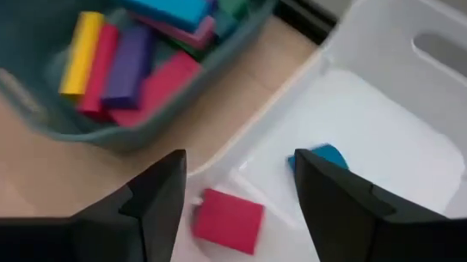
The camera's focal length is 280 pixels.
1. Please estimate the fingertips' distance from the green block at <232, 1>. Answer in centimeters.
17 centimeters
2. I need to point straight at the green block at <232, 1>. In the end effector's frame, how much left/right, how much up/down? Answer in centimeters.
1 centimeter right, 6 centimeters up
